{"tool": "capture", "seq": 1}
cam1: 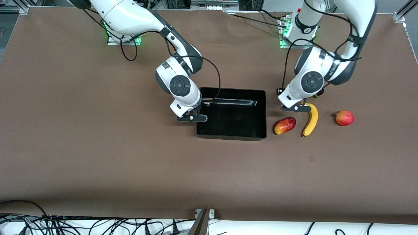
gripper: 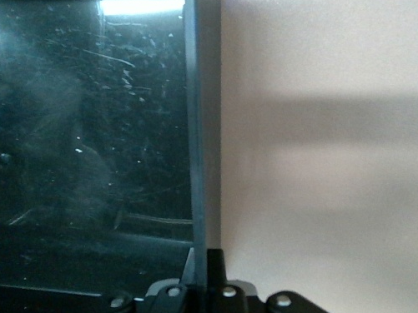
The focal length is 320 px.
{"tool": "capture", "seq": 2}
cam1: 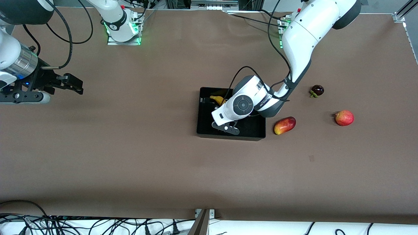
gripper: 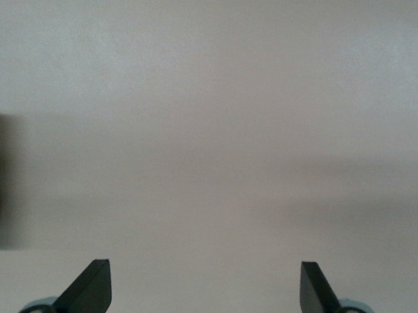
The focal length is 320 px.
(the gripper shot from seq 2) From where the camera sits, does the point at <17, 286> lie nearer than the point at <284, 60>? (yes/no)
no
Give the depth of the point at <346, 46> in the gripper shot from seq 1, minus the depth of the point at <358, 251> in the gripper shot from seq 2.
-39.6 centimetres
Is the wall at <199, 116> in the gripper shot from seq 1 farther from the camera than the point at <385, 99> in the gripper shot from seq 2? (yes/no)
no
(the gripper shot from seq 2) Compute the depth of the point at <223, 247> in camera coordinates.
around 59.2 centimetres
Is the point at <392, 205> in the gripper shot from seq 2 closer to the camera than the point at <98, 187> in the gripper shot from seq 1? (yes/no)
no
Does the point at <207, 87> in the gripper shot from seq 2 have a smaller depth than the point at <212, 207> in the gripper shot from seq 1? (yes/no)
no
